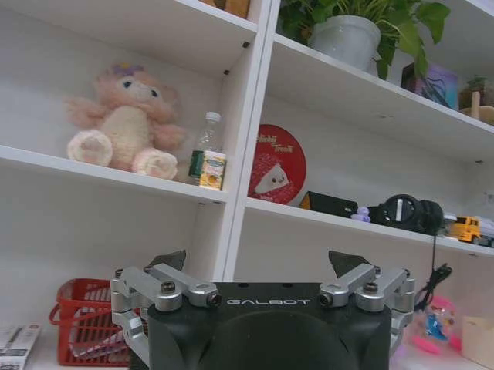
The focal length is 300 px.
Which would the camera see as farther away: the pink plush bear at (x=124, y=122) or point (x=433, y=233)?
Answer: point (x=433, y=233)
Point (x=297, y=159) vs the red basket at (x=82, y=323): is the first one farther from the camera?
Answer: yes
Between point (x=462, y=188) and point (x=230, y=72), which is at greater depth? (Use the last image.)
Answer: point (x=462, y=188)
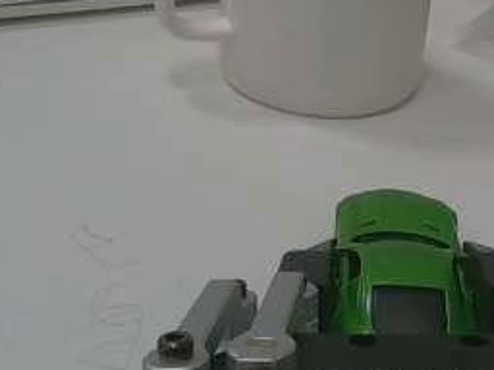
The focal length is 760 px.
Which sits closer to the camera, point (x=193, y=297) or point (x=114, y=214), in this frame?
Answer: point (x=193, y=297)
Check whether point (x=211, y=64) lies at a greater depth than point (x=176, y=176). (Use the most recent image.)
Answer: yes
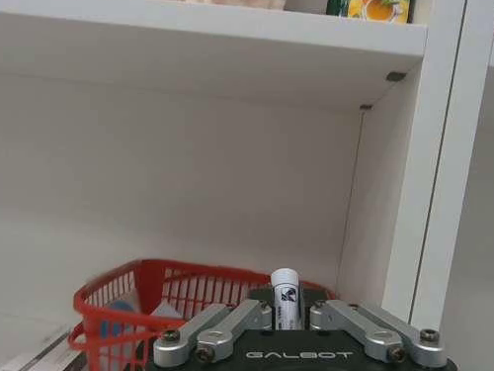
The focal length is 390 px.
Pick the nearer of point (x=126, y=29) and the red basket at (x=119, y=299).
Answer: point (x=126, y=29)
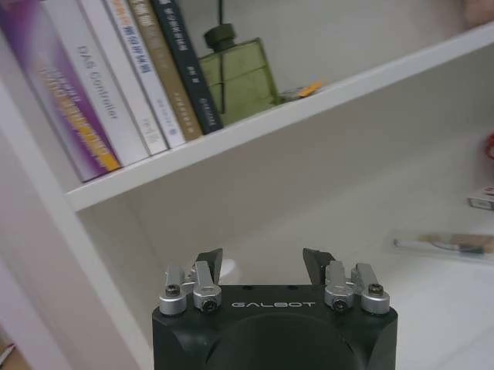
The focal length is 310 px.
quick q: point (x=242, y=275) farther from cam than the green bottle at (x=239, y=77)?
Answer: yes
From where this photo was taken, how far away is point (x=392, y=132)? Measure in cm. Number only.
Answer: 61.1
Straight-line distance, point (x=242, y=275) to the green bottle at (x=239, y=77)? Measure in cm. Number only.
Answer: 36.1
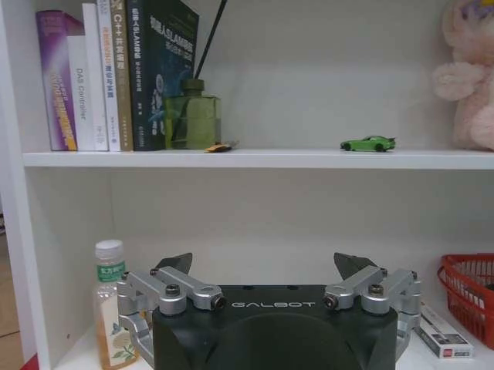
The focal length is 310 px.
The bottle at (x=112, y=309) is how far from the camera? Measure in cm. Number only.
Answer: 45.9
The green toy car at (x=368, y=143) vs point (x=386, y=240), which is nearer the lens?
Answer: green toy car at (x=368, y=143)
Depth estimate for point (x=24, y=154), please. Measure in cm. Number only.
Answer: 41.6
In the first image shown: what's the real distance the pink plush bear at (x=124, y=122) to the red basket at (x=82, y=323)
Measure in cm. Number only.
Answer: 38.4
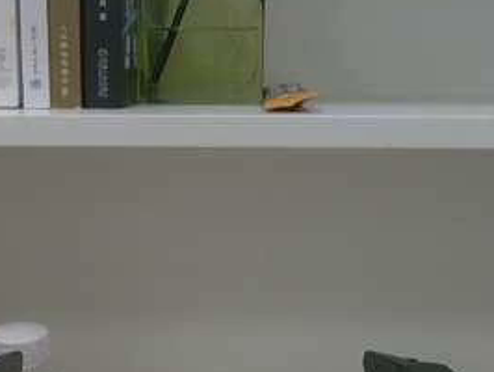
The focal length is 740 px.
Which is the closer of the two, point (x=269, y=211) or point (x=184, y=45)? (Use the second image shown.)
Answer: point (x=269, y=211)
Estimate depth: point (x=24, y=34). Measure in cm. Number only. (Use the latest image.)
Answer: 44.5
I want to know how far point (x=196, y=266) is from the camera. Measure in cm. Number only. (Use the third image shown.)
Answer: 49.0
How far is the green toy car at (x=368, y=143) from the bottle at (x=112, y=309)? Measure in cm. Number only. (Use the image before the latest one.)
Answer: 46.8
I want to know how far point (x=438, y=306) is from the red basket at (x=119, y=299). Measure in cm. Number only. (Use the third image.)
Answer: 33.1
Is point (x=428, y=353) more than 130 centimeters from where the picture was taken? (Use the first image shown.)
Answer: no
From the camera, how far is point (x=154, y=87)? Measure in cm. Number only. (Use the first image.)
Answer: 66.9
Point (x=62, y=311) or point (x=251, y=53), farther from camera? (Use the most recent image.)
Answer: point (x=62, y=311)
